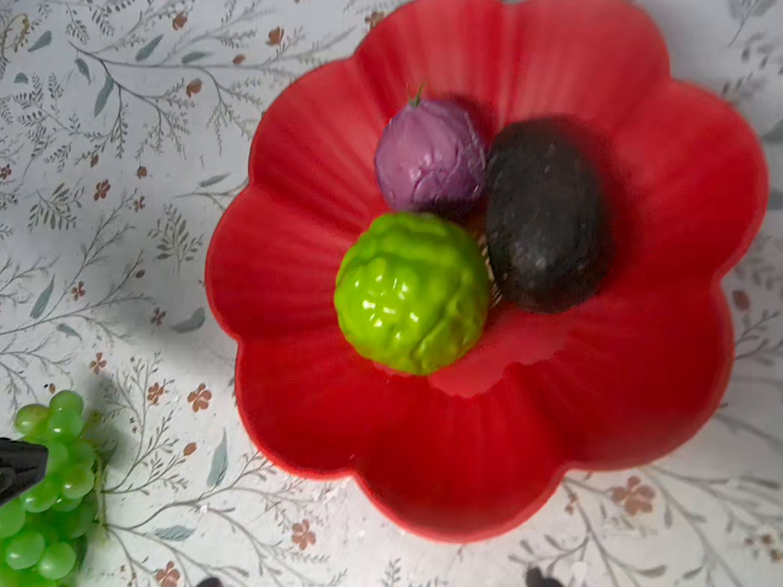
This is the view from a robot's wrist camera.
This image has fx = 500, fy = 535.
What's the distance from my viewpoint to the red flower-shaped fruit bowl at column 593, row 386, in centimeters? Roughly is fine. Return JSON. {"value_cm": 22}
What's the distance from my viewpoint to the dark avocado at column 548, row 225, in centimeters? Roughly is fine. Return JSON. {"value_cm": 21}
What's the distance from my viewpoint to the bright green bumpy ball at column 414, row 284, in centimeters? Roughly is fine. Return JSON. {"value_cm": 21}
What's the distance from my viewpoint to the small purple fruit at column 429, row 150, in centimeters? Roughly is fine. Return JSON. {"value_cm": 24}
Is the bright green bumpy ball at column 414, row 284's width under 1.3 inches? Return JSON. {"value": false}
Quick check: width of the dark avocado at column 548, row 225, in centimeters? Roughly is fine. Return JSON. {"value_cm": 5}
